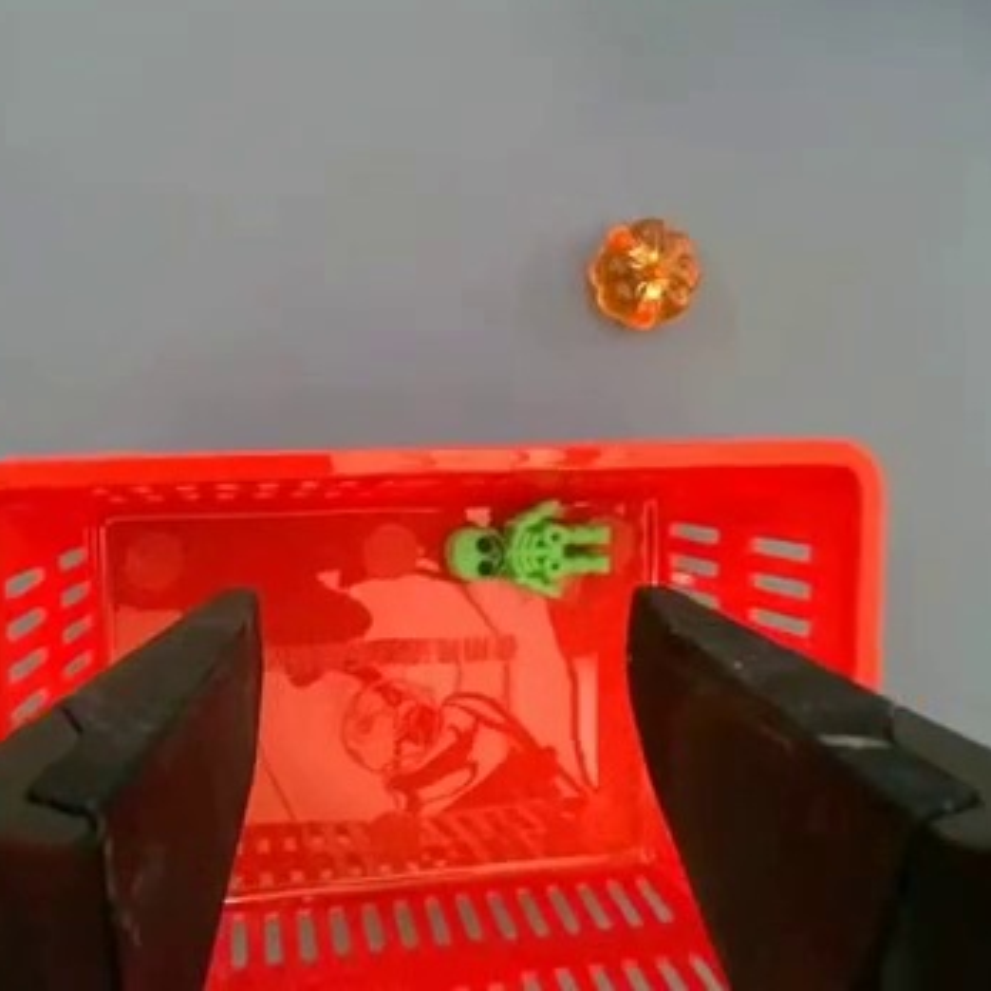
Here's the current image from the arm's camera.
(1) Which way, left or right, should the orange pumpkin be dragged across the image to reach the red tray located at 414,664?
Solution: left
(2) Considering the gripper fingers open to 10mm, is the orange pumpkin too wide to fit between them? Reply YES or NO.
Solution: YES
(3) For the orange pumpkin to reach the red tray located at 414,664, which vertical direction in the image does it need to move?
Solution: down
